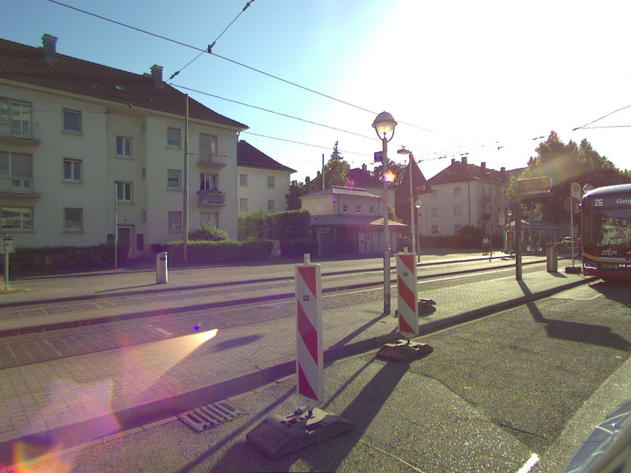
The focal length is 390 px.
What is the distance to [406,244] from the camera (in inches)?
1620

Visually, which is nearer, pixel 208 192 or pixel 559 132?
pixel 208 192

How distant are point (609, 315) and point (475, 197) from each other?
5797cm

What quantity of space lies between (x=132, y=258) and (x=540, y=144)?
52.6 m

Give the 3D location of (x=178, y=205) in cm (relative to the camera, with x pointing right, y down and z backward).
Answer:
(-985, -212, -2746)

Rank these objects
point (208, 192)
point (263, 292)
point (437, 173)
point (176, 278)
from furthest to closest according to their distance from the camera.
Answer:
point (437, 173)
point (208, 192)
point (176, 278)
point (263, 292)

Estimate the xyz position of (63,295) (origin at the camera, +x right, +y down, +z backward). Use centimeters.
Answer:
(-690, 155, -1036)

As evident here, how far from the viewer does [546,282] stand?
11.9 m

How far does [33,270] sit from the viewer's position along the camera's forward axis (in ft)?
59.7

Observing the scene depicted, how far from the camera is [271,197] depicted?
5034 cm

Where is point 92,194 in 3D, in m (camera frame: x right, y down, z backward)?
(-13.89, -2.54, -23.56)

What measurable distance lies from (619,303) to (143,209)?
25436mm

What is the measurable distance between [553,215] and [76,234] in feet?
170

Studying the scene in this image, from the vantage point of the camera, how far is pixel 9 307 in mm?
9153

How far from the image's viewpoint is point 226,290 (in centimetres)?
1193

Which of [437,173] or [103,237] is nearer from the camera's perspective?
[103,237]

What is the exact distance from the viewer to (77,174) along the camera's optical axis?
23.1m

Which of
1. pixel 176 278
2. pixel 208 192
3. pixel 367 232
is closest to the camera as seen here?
pixel 176 278

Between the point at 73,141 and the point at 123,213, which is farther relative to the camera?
the point at 123,213

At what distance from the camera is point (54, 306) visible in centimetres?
928

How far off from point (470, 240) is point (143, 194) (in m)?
42.4

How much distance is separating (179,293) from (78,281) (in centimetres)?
604

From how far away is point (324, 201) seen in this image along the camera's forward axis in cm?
3641
